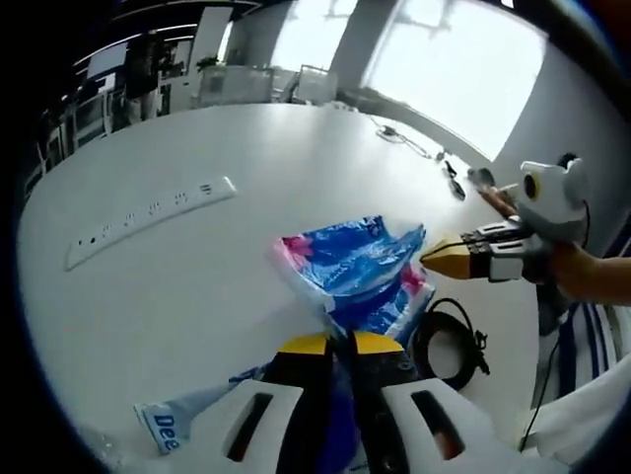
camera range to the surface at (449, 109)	1.534 m
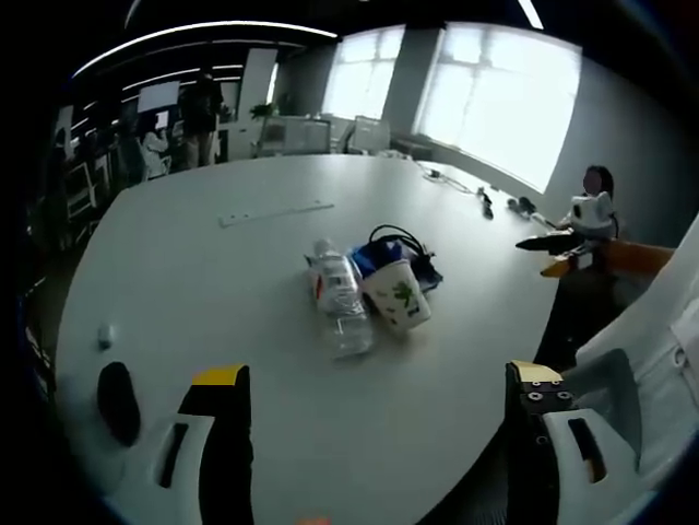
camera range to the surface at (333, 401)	0.213 m
